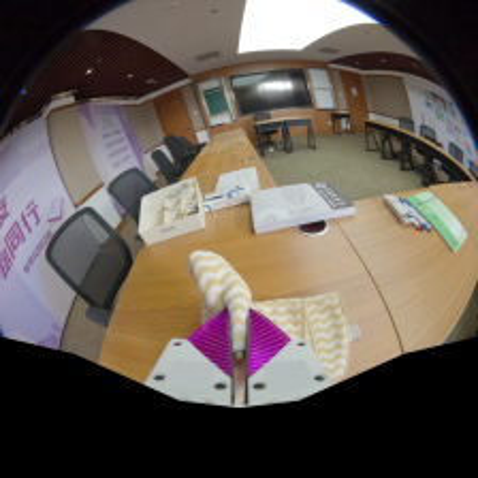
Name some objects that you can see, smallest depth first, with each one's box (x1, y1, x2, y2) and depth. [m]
- white thick book: [250, 184, 356, 233]; 0.491 m
- white storage box: [139, 177, 205, 245]; 0.537 m
- white thick book: [216, 166, 260, 192]; 0.774 m
- black mesh chair: [107, 169, 158, 224]; 1.224 m
- black mesh chair: [152, 149, 184, 184]; 1.830 m
- black mesh chair: [164, 134, 196, 171]; 2.299 m
- purple banner: [79, 105, 143, 188]; 2.694 m
- black mesh chair: [177, 137, 207, 156]; 2.728 m
- black mesh chair: [252, 111, 282, 147]; 3.870 m
- large black screen: [230, 70, 312, 115]; 3.977 m
- green chalkboard: [203, 87, 228, 115]; 4.210 m

